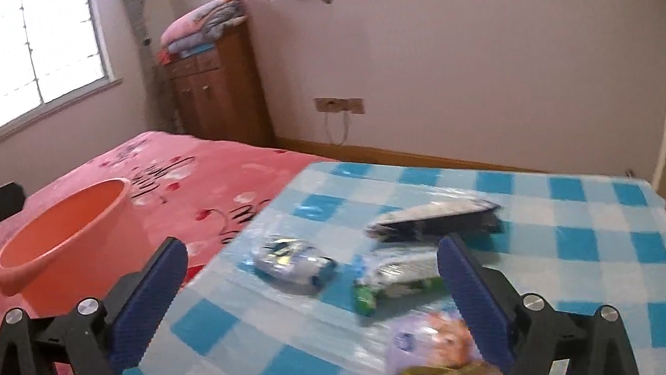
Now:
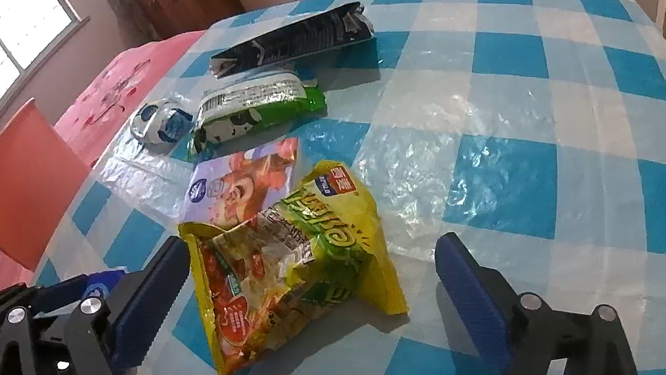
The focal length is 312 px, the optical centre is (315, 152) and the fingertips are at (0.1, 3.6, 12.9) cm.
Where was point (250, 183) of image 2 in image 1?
[455, 338]
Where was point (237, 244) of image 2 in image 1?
out of view
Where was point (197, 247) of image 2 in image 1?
out of view
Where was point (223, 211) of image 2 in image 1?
[438, 357]
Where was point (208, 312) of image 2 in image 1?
out of view
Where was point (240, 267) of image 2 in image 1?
out of view
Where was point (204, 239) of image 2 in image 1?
out of view
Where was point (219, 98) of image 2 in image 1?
[393, 265]
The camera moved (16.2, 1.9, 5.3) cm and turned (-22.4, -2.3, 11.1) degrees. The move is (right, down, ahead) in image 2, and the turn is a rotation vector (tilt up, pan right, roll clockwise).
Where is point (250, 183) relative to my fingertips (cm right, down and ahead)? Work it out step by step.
In image 1: (455, 338)
Lens distortion: too large to triangulate
Estimated depth ≈ 16.1 cm
Right of the camera = (x − centre x) × depth ÷ focal length = (250 − 315) × 16.1 ÷ 312 = -3.4 cm
Down from the camera = (y − centre y) × depth ÷ focal length = (183 − 152) × 16.1 ÷ 312 = 1.6 cm
From the fingertips = (right, down, depth) − fingertips = (-3.4, 1.6, 16.1) − (0.1, 3.6, 12.9) = (-3.5, -2.0, 3.2) cm
Would closing now pinch that exact spot? no
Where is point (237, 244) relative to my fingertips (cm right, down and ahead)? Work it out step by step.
In image 1: out of view, so can't triangulate
Estimated depth ≈ 13.1 cm
Right of the camera ≈ -3.5 cm
Down from the camera ≈ 4.1 cm
From the fingertips = (right, down, depth) − fingertips = (-3.5, 4.1, 13.1) − (0.1, 3.6, 12.9) = (-3.6, 0.5, 0.2) cm
Would closing now pinch that exact spot? maybe
